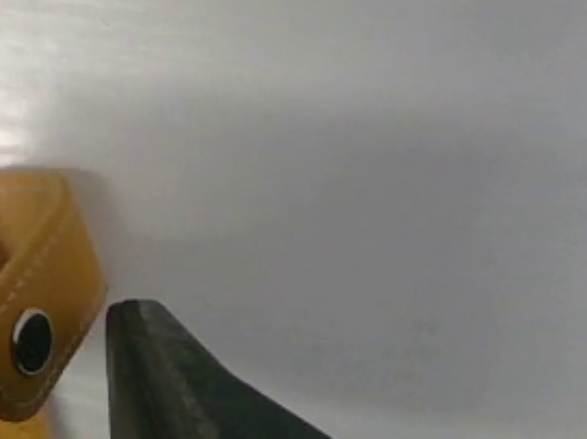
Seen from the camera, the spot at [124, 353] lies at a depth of 11.9 centimeters.
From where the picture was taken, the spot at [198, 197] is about 16.1 centimeters away.
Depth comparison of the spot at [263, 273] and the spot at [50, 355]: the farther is the spot at [263, 273].
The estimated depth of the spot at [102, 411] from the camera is 17.6 centimeters.
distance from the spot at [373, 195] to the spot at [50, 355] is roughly 6.0 centimeters
